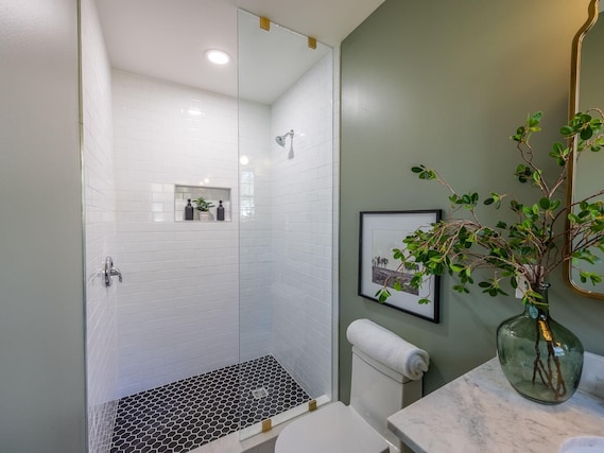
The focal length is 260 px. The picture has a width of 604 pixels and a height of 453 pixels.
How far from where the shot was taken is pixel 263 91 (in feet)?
7.15

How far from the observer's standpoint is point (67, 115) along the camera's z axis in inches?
35.7

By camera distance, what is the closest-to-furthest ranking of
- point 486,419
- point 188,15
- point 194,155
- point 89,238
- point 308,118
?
point 486,419 < point 89,238 < point 188,15 < point 308,118 < point 194,155

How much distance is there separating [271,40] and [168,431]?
9.19ft

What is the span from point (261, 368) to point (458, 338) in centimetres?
161

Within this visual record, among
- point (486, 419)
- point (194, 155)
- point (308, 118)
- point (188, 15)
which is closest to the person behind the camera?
point (486, 419)

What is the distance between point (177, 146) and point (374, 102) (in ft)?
5.83

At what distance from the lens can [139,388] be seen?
2268 millimetres

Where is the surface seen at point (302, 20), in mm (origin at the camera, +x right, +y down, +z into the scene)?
(4, -1307, 1644)

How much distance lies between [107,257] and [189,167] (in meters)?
1.06

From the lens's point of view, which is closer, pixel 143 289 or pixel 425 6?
pixel 425 6

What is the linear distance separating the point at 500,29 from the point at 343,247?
1348mm

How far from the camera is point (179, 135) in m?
2.41

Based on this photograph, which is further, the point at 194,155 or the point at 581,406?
the point at 194,155

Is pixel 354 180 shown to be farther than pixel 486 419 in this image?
Yes

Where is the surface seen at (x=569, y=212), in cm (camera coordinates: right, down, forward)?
(84, -4, 79)

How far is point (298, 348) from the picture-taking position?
2.20 meters

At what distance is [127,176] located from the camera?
2225 mm

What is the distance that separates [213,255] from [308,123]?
1.52 m

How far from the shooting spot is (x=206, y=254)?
8.32ft

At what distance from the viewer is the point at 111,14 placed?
159 cm

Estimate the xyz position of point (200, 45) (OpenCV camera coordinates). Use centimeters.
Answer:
(-72, -129, 186)

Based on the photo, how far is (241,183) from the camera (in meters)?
2.13
